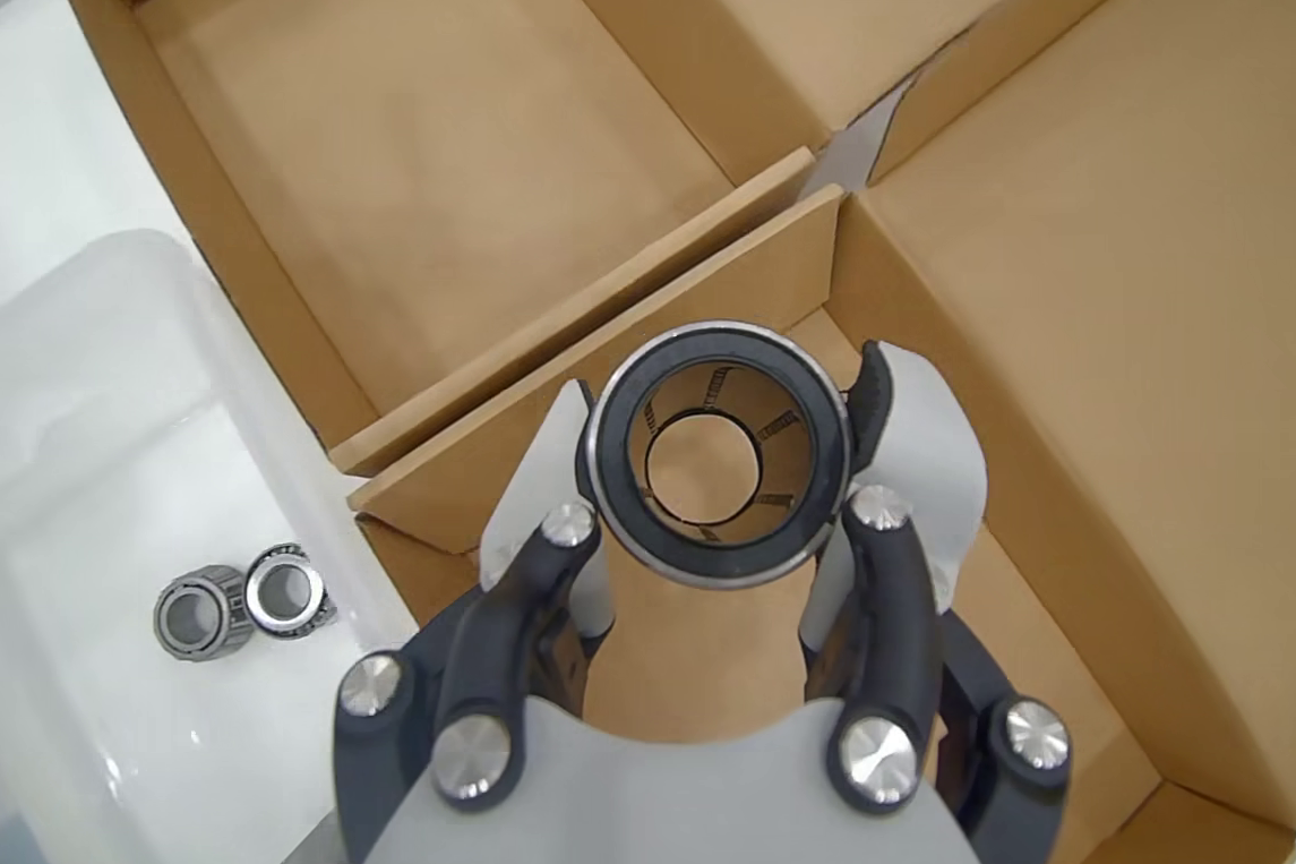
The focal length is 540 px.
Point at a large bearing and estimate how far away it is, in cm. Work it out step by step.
Pixel: (745, 376)
Edge pixels: (678, 580), (756, 326)
Apparent size = √((756 - 678)² + (580 - 326)²) = 266 px
Real size ≈ 4.8 cm
Distance = focal length × real size / apparent size = 540 × 4.8 / 266 = 9.7 cm
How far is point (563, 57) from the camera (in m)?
0.273
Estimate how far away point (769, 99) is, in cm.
21.9
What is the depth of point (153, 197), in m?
0.250
